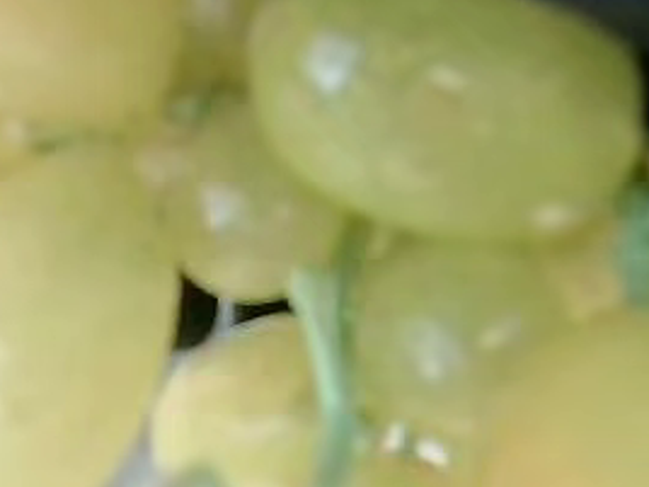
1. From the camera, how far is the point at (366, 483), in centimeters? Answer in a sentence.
From the lens, the point at (366, 483) is about 8.3 cm away.
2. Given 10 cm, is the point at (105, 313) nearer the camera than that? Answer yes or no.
yes
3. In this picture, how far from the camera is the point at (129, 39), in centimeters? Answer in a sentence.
The point at (129, 39) has a depth from the camera of 6.8 cm.
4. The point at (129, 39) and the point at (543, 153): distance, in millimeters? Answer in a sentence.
The actual distance between the point at (129, 39) and the point at (543, 153) is close to 37 mm.
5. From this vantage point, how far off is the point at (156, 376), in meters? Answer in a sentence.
From where the picture was taken, the point at (156, 376) is about 0.085 m away.
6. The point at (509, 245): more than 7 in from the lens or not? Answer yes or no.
no
